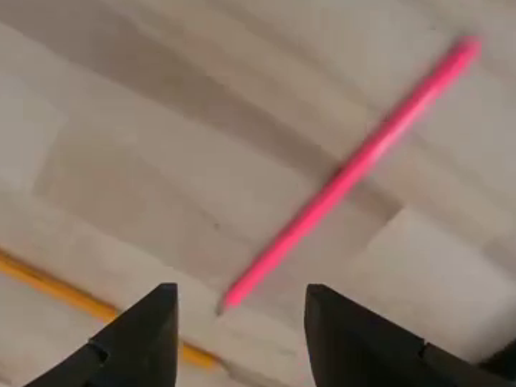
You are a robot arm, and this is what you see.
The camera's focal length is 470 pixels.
- the pink pencil at <354, 164> sideways correction: 56mm right
- L/R offset from the fingertips to the orange pencil at <35, 280>: 97mm left
- camera-to-orange pencil at <35, 280> distance: 240mm
